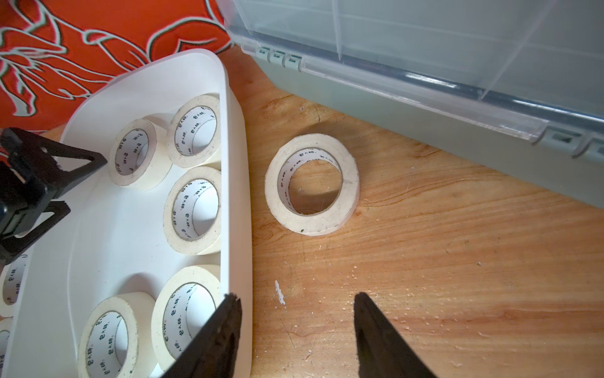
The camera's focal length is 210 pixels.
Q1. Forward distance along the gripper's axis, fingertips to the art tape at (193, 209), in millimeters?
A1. I'd say 223 millimeters.

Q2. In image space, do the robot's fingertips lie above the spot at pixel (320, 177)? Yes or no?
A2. No.

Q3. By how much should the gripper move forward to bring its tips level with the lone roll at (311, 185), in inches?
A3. 7.8 inches forward.

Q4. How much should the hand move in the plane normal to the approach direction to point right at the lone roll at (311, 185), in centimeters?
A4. In the gripper frame, pointing the fingers straight at the lone roll at (311, 185) calls for a shift of 2.0 centimeters right and 4.3 centimeters down.

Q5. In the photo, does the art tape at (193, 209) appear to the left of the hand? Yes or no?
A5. Yes.

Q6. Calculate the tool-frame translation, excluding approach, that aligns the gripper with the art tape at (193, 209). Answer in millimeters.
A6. To center the art tape at (193, 209) on the tool axis, the gripper moves 165 millimeters left and 97 millimeters down.

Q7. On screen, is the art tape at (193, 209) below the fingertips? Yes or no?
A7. No.

